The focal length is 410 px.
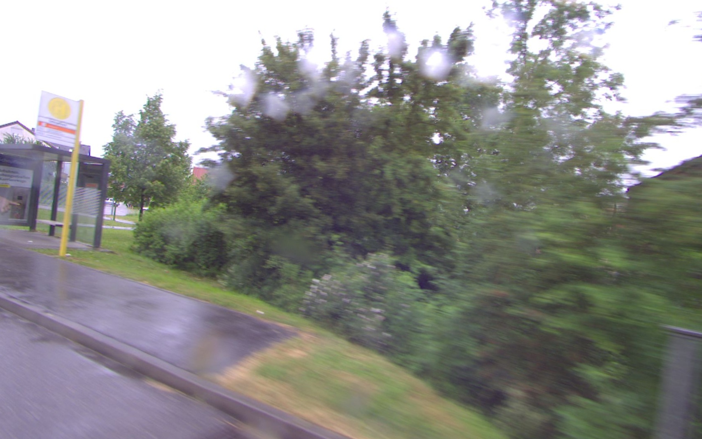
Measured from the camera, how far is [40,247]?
10601 millimetres

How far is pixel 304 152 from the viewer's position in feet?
34.8

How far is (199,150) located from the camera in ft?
32.9

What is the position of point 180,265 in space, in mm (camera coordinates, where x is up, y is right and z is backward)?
(-1358, -5149, -12406)

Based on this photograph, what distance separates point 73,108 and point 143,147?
12399mm

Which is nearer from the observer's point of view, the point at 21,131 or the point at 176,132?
the point at 176,132

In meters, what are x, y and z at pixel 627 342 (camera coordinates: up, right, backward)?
(-1.14, 2.66, -3.79)

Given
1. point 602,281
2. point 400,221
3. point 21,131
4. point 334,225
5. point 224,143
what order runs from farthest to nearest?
point 21,131
point 400,221
point 334,225
point 224,143
point 602,281

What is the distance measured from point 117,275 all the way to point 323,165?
186 inches

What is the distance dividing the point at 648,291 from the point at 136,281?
7638 millimetres

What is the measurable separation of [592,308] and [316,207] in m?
7.66

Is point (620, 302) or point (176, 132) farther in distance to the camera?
point (176, 132)

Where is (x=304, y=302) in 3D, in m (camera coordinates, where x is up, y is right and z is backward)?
(-1.66, -0.98, -8.47)

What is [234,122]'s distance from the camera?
8984 millimetres

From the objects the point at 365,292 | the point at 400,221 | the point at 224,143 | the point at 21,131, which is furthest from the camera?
the point at 21,131

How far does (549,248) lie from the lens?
4297 millimetres

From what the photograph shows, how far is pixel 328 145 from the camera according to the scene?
34.3ft

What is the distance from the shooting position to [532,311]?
4.13 meters

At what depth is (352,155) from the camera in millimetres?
10745

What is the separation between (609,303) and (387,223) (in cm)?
826

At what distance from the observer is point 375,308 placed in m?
6.84

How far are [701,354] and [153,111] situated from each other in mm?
22380

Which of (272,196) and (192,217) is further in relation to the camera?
(192,217)
